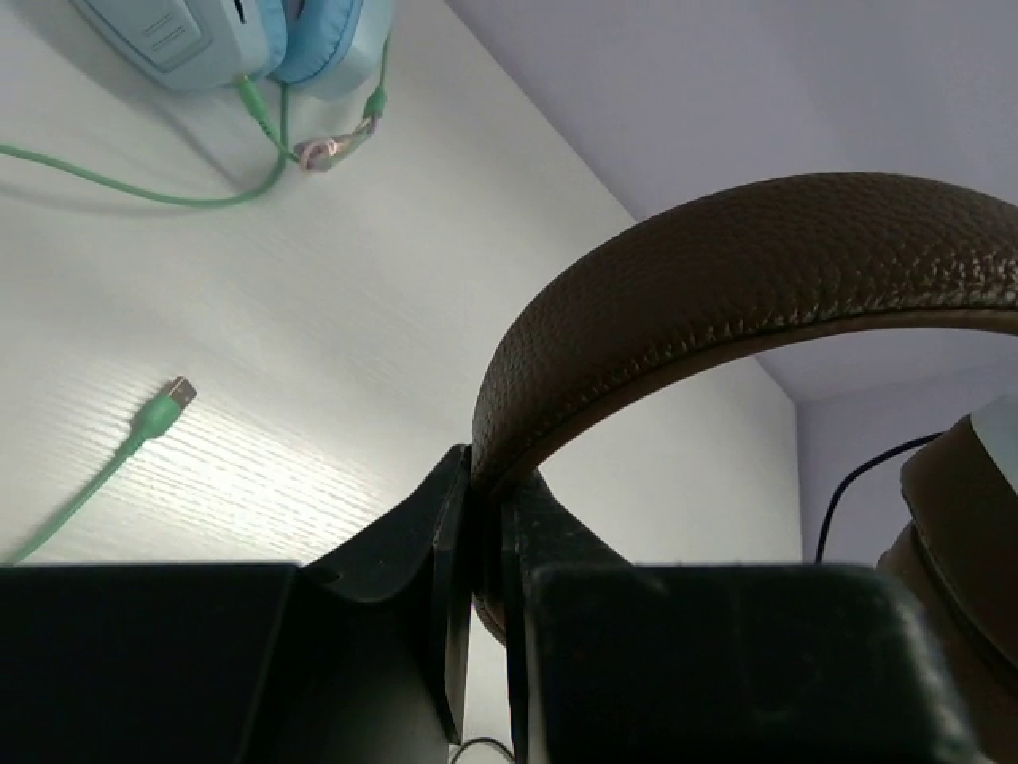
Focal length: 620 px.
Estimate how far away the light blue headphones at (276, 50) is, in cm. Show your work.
True size: about 13.0 cm
Edge pixels: (118, 50), (382, 50)
Size in the image = 382 - 118 = 264 px
Distance from the camera = focal length * true size / size in the image = 620 * 13.0 / 264 = 30.5 cm
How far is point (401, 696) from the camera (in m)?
0.06
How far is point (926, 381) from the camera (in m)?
0.85
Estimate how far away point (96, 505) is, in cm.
26.4
